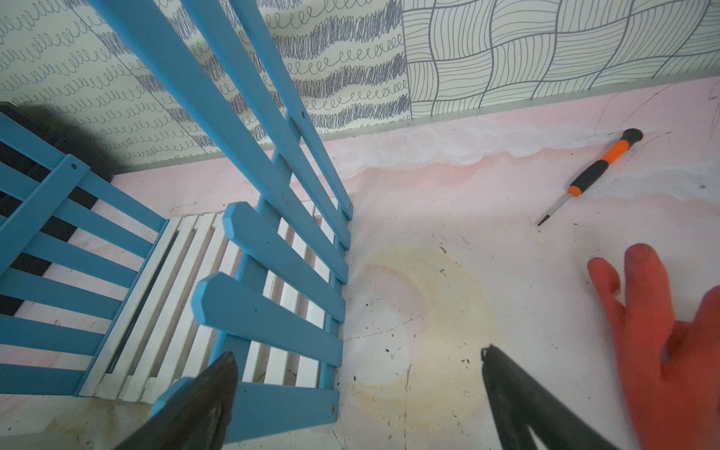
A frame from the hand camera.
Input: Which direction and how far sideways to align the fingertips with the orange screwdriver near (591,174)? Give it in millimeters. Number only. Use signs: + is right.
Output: 230
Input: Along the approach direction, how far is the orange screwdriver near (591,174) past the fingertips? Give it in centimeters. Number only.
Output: 18.1
